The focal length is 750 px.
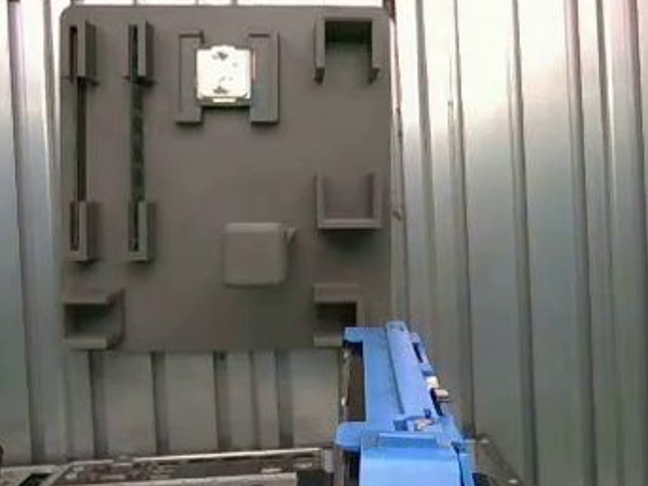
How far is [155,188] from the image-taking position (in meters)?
0.475

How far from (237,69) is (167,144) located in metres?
0.065

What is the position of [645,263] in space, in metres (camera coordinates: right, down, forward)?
(0.213, 0.014, 0.487)

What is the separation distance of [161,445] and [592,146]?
1.121ft

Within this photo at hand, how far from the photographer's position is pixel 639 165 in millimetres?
485

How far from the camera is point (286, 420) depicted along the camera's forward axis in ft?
1.608

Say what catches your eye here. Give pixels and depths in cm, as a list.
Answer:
- grey fixture plate [227, 176]: 47.5 cm
- disk [405, 464]: 12.6 cm

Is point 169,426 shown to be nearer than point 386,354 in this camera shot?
No

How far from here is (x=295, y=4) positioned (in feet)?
1.562

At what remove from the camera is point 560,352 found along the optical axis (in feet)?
1.605

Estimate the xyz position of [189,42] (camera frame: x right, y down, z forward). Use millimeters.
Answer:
(-83, -124, 463)

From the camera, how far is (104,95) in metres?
0.469

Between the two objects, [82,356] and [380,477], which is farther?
[82,356]

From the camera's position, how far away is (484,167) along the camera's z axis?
1.589 feet

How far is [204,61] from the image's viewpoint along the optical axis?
46.0 centimetres

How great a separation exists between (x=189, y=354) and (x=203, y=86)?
17.1 centimetres

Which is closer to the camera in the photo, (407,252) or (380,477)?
(380,477)

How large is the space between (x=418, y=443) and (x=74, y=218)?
368 millimetres
